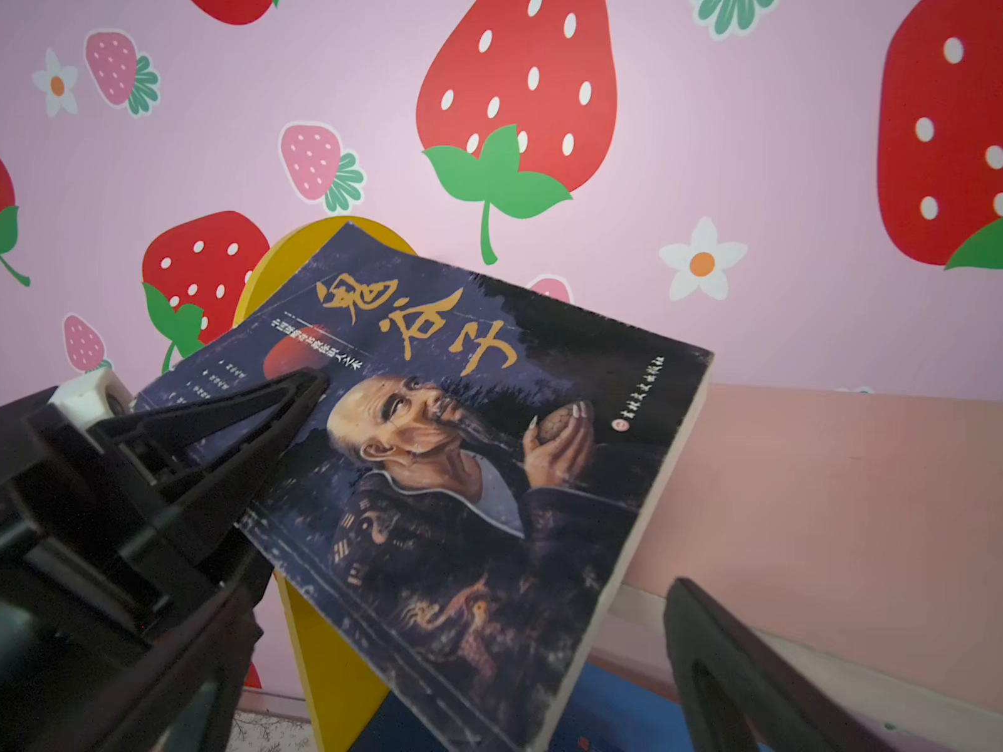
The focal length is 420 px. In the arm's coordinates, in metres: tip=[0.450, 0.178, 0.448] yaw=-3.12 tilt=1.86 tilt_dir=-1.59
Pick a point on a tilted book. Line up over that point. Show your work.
Tilted book: pixel (483, 469)
Spot straight below the gripper: (467, 711)
Error right in the picture ≈ 0.011 m
Error up in the picture ≈ 0.050 m
Picture right, in the arm's axes = (cos(yaw), sin(yaw)) = (cos(-3.12), sin(-3.12)) = (-1.000, -0.022)
Picture up, in the arm's axes = (-sin(yaw), cos(yaw)) = (0.022, -1.000)
Move = error right · picture right + error up · picture up = 0.011 · (-1.000, -0.022) + 0.050 · (0.022, -1.000) = (-0.010, -0.050) m
Target = tip + move = (0.450, 0.178) + (-0.010, -0.050) = (0.440, 0.128) m
Distance to move = √((-0.010)² + (-0.050)²) = 0.051 m
Lined up to begin with (within 0.02 m)? 0.051 ≥ 0.02, so no
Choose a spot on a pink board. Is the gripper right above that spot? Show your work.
Pink board: pixel (873, 508)
Spot straight below the gripper: (467, 711)
Error right in the picture ≈ 0.146 m
Error up in the picture ≈ 0.052 m
Picture right, in the arm's axes = (cos(yaw), sin(yaw)) = (cos(-3.12), sin(-3.12)) = (-1.000, -0.022)
Picture up, in the arm's axes = (-sin(yaw), cos(yaw)) = (0.022, -1.000)
Move = error right · picture right + error up · picture up = 0.146 · (-1.000, -0.022) + 0.052 · (0.022, -1.000) = (-0.145, -0.055) m
Target = tip + move = (0.450, 0.178) + (-0.145, -0.055) = (0.305, 0.123) m
Distance to move = √((-0.145)² + (-0.055)²) = 0.155 m
Lined up (within 0.02 m)? 0.155 ≥ 0.02, so no
